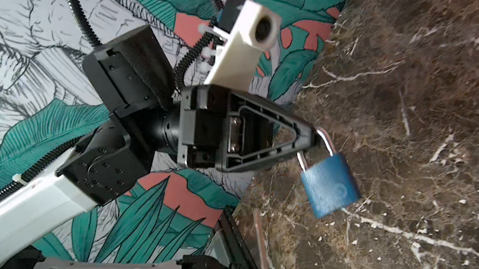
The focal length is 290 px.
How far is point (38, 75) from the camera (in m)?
0.575
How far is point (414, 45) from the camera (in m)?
0.465
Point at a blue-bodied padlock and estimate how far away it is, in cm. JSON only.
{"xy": [333, 191], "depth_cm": 20.3}
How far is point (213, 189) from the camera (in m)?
0.784
